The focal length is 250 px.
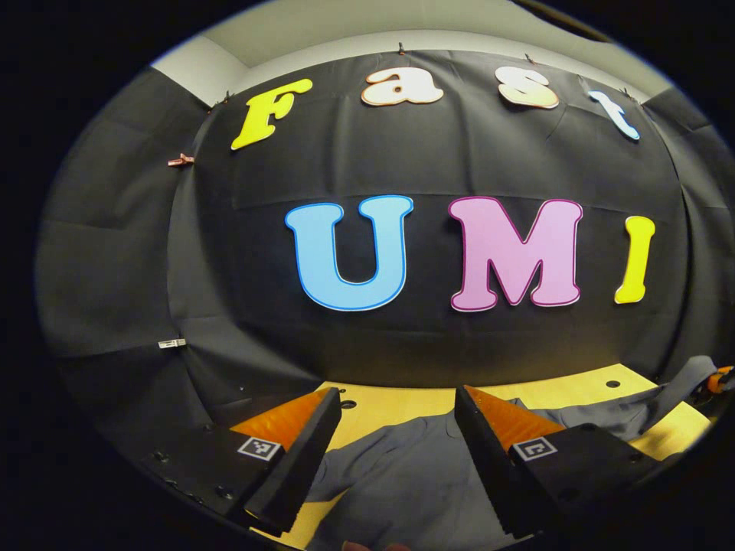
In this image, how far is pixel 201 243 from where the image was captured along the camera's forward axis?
28.59 inches

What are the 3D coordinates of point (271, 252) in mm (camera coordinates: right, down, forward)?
(-281, -77, 675)

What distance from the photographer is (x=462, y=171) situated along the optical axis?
0.522 meters

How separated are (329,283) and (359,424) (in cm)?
44.4

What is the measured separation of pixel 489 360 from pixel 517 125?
30.26 inches

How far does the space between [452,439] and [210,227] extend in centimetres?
101.5

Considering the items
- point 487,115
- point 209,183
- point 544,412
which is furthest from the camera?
point 209,183

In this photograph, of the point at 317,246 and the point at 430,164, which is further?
the point at 317,246

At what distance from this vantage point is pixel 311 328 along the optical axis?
695 mm

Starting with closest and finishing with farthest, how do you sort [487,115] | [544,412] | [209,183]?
[544,412]
[487,115]
[209,183]

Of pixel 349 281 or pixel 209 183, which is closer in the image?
pixel 349 281

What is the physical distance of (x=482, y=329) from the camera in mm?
574

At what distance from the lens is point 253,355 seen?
0.756m

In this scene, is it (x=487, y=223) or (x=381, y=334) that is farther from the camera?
(x=381, y=334)

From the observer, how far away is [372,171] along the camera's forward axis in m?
0.580

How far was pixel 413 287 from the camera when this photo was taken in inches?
23.54

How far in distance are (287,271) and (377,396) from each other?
20.18 inches

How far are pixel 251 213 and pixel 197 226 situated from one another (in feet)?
0.875

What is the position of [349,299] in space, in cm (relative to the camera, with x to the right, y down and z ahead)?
(-4.8, 7.1, 63.5)

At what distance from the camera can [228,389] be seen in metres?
0.692

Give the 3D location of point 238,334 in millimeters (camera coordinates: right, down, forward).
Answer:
(-456, 224, 750)

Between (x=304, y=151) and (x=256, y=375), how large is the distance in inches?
33.19

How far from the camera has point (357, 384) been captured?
0.772 metres
